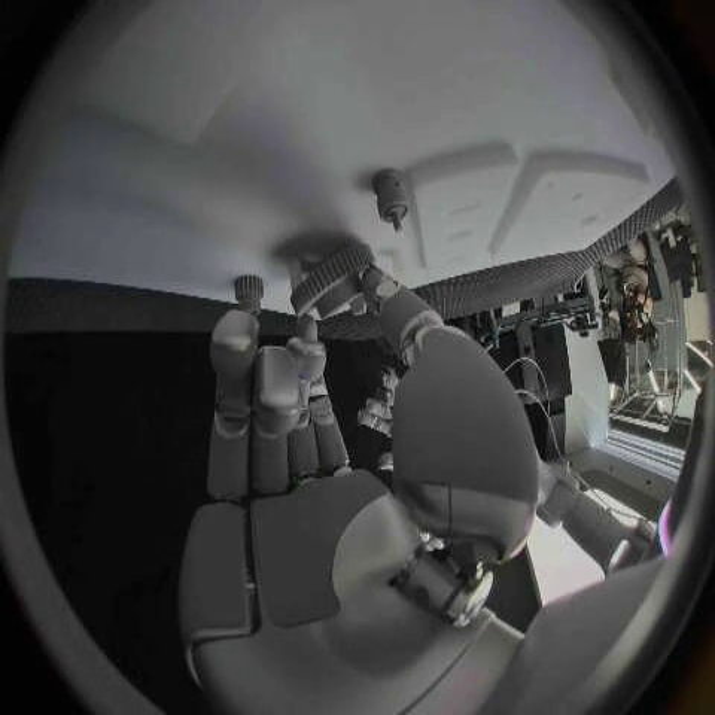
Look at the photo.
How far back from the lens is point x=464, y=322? Around 1093 millimeters.
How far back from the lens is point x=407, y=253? Around 144 millimeters.
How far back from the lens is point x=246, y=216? Around 76 millimeters.
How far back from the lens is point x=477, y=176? Around 63 millimeters.
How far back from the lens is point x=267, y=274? Around 132 millimeters.
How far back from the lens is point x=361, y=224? Around 103 millimeters.
